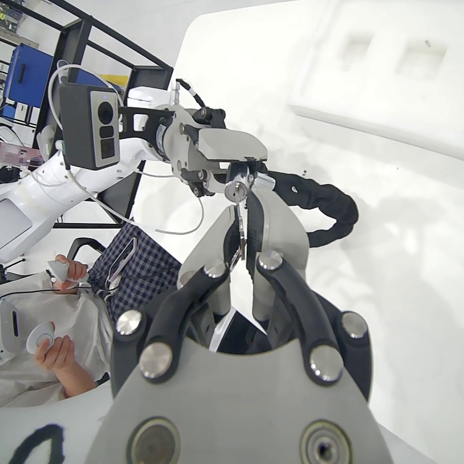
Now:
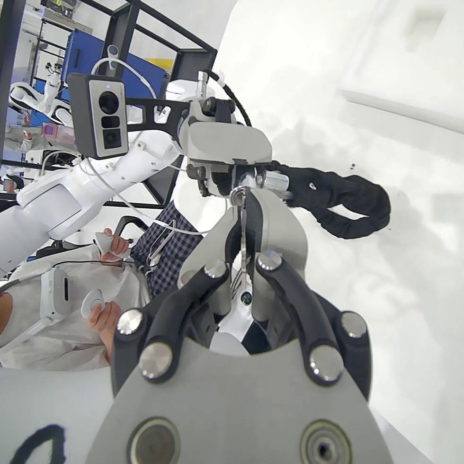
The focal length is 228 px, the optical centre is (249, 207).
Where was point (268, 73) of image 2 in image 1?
[223, 89]
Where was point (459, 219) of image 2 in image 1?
[396, 213]
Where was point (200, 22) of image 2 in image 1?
[155, 40]
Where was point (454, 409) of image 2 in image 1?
[415, 386]
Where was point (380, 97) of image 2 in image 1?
[323, 111]
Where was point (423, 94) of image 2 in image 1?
[358, 107]
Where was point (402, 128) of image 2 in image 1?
[344, 137]
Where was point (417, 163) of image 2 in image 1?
[359, 167]
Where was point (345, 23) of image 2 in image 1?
[290, 46]
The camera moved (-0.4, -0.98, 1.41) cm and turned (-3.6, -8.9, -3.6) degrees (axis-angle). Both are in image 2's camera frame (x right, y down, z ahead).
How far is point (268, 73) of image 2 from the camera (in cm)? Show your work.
Match in image 1: (223, 89)
Lens distortion: small
Without the rotation = (223, 89) rotated by (3.6, 8.9, 3.6) degrees = (266, 70)
Parallax in y = 70 - 73 = -3 px, too small to triangulate
Depth ~ 46.9 cm
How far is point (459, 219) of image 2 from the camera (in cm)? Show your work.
Match in image 1: (396, 213)
Lens distortion: too large to triangulate
Depth ~ 25.6 cm
